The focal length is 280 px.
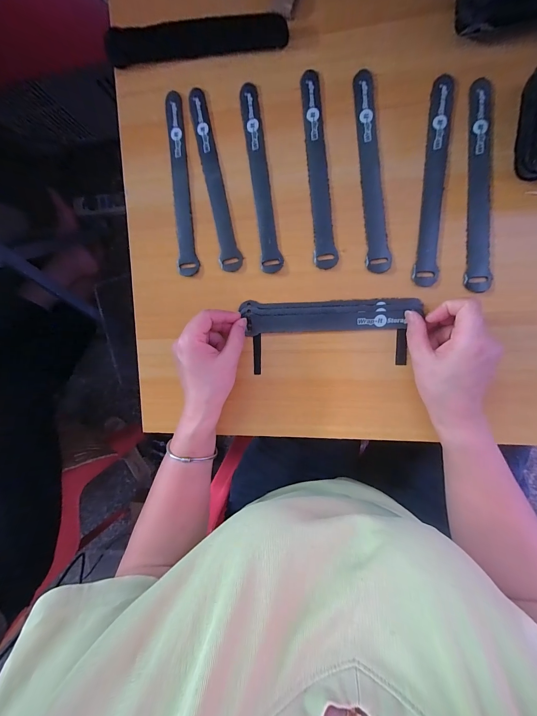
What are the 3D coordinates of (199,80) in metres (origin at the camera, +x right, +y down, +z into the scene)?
(-0.080, -0.320, 0.321)

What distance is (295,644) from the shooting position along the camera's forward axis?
171 mm

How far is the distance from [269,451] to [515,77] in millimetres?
502

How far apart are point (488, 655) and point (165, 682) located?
0.598 ft

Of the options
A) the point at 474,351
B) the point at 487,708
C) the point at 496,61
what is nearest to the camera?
the point at 487,708

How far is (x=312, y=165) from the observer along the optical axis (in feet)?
1.00

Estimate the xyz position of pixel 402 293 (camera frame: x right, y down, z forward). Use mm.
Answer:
(145, -70, 302)

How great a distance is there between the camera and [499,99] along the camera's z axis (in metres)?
0.28

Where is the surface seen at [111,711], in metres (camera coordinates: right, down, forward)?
(-0.084, 0.190, 0.149)

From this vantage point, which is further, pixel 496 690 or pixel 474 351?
pixel 474 351

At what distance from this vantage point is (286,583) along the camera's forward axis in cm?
19.1

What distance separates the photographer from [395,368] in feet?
1.02

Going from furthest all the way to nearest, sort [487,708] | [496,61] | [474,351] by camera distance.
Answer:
[496,61] → [474,351] → [487,708]

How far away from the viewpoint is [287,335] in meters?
0.33

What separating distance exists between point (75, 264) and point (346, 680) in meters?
0.95

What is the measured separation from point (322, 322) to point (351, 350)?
1.79 inches

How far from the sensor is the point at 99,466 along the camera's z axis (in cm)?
76.3

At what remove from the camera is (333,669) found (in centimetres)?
16.5

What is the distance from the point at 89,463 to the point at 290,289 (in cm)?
71.7

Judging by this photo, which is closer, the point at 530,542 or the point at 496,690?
the point at 496,690

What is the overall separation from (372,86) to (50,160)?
97.9 centimetres

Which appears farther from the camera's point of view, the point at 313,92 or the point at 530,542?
the point at 313,92

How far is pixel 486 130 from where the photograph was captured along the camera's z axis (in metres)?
0.28
